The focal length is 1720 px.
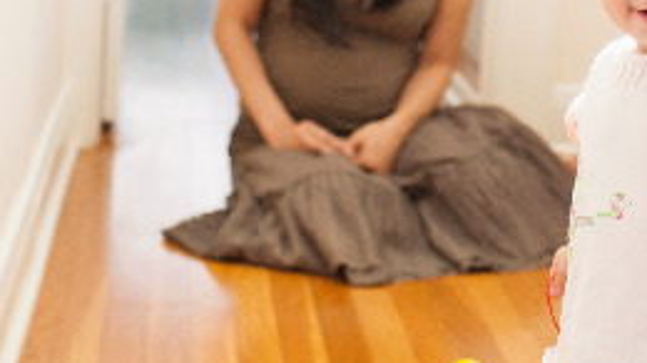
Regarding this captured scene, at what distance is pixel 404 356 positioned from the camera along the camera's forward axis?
242 centimetres

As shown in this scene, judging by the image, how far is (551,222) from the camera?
3.02 meters

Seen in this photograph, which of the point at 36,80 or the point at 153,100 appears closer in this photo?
the point at 36,80

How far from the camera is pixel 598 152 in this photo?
52.6 inches

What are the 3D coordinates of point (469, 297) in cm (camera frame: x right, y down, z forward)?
(23, 18, 272)

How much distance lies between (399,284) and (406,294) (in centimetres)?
6

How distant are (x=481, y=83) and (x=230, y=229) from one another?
110cm

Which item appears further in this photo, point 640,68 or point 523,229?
point 523,229

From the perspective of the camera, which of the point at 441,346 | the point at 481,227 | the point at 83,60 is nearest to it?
the point at 441,346

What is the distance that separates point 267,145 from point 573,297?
1.85 meters

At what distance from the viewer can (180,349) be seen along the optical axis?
96.1 inches

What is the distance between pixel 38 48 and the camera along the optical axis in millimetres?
3052

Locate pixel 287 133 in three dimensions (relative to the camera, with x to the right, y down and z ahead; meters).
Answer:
(-0.06, -0.09, 3.14)

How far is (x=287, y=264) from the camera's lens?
2.85m

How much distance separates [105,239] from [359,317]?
2.00 ft

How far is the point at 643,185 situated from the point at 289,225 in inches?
65.3

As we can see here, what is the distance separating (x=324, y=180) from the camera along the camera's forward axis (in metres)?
2.97

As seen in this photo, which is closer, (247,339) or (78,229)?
(247,339)

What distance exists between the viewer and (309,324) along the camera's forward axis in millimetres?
2562

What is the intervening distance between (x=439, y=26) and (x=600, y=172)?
1.90 meters

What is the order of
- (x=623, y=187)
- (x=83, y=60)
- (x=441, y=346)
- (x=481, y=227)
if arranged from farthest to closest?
(x=83, y=60) > (x=481, y=227) > (x=441, y=346) > (x=623, y=187)

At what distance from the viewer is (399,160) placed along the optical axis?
3.11 metres

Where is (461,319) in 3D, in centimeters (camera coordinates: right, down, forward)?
(21, 21, 260)
